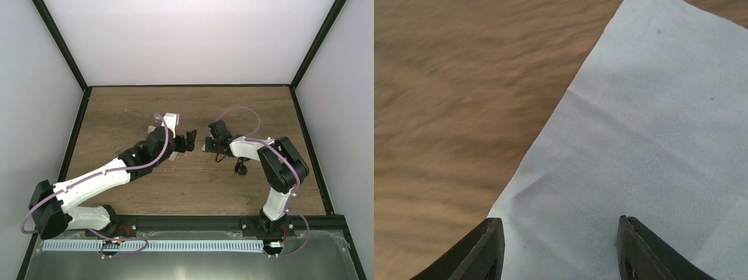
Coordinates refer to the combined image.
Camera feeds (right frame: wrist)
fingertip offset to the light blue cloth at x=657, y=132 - Right 3.7 cm / up 3.2 cm / forward 2.0 cm
